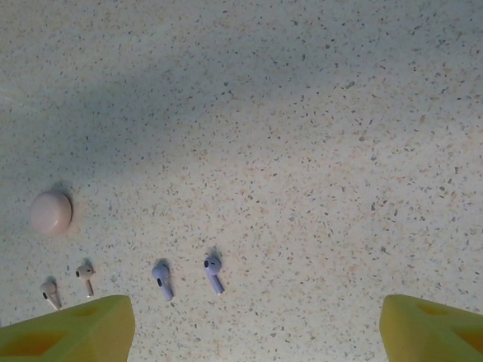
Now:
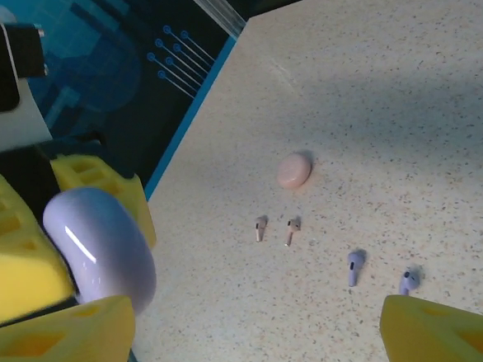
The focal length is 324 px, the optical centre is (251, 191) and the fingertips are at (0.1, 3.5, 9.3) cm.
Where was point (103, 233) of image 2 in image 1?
out of view
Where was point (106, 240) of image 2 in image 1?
out of view
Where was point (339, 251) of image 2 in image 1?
[143, 272]
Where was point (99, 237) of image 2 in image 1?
out of view
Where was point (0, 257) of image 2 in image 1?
out of view
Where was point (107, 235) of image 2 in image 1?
out of view
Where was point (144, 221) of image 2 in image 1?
out of view
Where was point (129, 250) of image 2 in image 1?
out of view
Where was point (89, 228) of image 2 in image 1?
out of view
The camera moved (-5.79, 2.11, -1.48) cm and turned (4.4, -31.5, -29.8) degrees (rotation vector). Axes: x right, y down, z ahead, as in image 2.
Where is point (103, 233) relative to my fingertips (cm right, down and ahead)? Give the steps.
In image 1: out of view, so can't triangulate
Depth ≈ 9.7 cm
Right of the camera = (x − centre x) × depth / focal length = (103 − 251) × 9.7 / 324 = -4.4 cm
Down from the camera = (y − centre y) × depth / focal length = (233 − 191) × 9.7 / 324 = 1.3 cm
Offset = (right, down, depth) − fingertips = (-4.4, 1.3, 9.7) − (0.1, 3.5, 9.3) = (-4.5, -2.2, 0.4) cm
Would closing now pinch that exact spot? no
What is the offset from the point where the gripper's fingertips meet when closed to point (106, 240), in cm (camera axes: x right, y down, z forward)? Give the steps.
In image 1: out of view, so can't triangulate
Depth ≈ 9.7 cm
Right of the camera = (x − centre x) × depth / focal length = (106 − 251) × 9.7 / 324 = -4.3 cm
Down from the camera = (y − centre y) × depth / focal length = (240 − 191) × 9.7 / 324 = 1.5 cm
Offset = (right, down, depth) − fingertips = (-4.3, 1.5, 9.7) − (0.1, 3.5, 9.3) = (-4.4, -2.0, 0.4) cm
Would closing now pinch that exact spot? maybe
